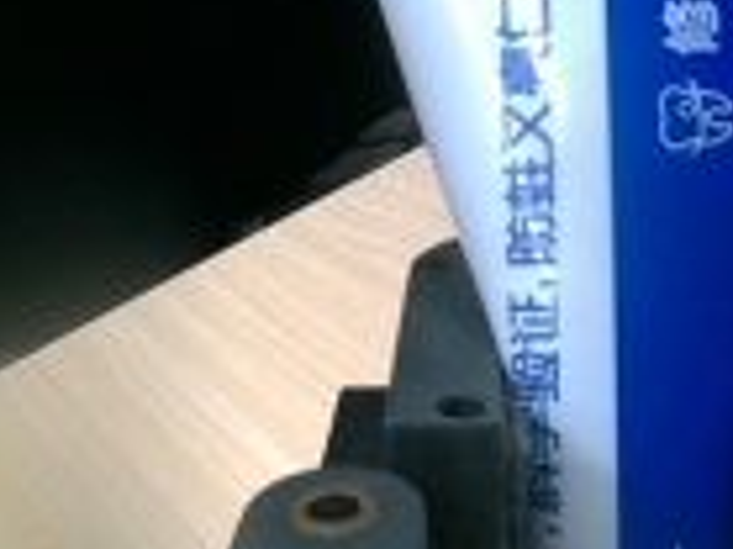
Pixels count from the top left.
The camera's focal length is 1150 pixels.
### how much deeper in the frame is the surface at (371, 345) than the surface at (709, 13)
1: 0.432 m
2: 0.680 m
1

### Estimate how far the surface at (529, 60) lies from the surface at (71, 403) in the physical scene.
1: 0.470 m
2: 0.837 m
1

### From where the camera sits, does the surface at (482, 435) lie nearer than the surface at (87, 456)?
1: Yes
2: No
1

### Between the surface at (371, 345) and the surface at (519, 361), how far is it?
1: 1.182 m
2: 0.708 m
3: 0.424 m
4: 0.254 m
3

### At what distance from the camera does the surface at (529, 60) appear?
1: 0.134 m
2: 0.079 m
2

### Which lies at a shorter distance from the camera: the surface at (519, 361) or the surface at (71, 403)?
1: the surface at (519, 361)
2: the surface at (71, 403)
1

